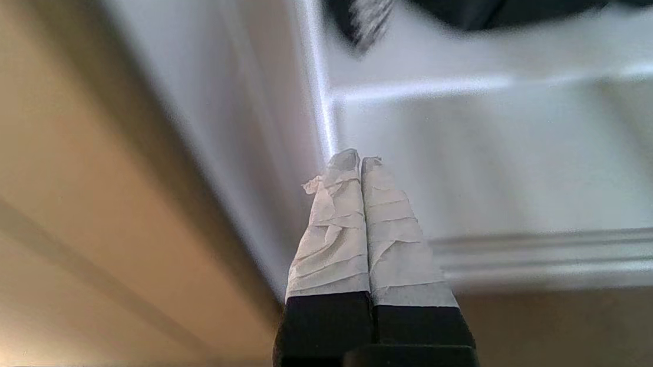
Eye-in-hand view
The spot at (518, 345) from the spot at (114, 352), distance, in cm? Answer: 81.9 cm
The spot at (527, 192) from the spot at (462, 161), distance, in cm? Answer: 16.9 cm
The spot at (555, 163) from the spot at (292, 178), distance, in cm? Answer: 76.7 cm
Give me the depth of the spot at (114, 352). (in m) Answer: 0.737 m
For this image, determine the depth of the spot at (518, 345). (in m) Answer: 0.804 m
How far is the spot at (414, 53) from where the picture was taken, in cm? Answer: 58.8 cm
